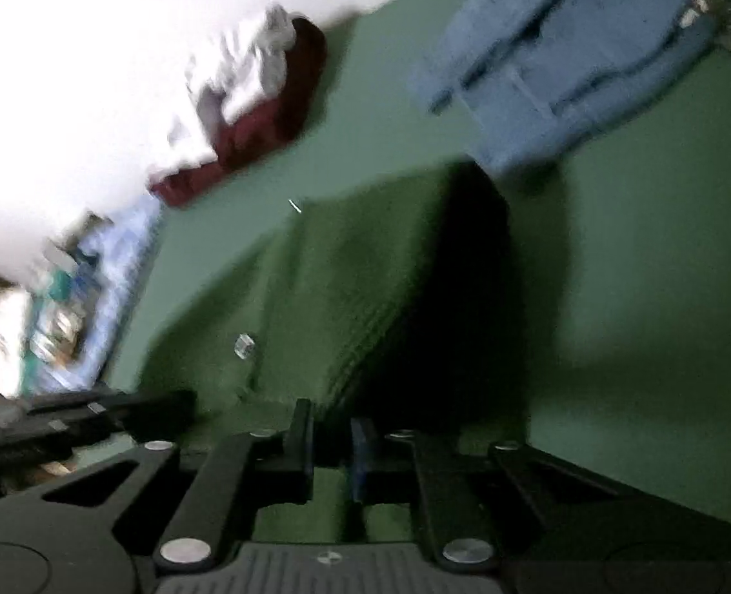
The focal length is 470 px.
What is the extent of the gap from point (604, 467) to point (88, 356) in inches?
28.58

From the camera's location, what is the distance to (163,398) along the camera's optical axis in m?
0.244

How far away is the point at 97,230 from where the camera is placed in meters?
0.963

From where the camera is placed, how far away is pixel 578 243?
8.29 inches

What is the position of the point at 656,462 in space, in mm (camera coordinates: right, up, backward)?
(110, -61, -147)

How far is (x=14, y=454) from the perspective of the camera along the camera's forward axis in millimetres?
177

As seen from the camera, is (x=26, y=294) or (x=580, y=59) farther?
(x=26, y=294)

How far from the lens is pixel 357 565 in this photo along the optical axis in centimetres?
5.3

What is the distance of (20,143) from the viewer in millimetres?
805

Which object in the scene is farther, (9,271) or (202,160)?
(9,271)

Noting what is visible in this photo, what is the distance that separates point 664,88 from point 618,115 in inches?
1.33

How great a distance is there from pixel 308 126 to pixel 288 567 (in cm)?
45.7

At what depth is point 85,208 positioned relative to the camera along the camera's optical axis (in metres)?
1.023

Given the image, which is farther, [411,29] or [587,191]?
[411,29]

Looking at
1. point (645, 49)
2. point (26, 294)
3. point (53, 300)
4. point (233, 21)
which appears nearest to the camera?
point (645, 49)

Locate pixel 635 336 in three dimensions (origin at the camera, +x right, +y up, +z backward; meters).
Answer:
(0.111, -0.016, -0.175)

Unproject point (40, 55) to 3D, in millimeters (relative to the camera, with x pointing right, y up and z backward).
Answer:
(-531, 408, -585)

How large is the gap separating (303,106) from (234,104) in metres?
0.071

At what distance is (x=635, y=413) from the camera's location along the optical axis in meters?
0.161

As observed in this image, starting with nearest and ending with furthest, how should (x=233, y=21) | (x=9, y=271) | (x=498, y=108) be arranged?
(x=498, y=108)
(x=233, y=21)
(x=9, y=271)

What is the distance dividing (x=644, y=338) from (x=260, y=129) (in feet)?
1.262

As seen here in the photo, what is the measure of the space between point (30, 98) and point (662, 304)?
0.978 m

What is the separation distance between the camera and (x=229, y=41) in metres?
0.469
